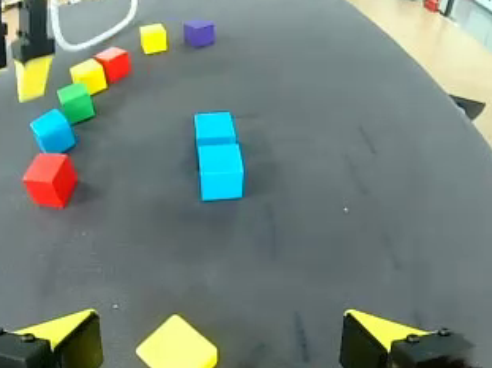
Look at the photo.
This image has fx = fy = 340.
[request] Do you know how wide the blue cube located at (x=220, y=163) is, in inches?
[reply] Approximately 1.2 inches.
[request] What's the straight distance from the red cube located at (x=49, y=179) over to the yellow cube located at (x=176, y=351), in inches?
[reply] Approximately 6.2 inches.
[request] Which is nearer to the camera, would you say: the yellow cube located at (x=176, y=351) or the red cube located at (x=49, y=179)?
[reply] The yellow cube.
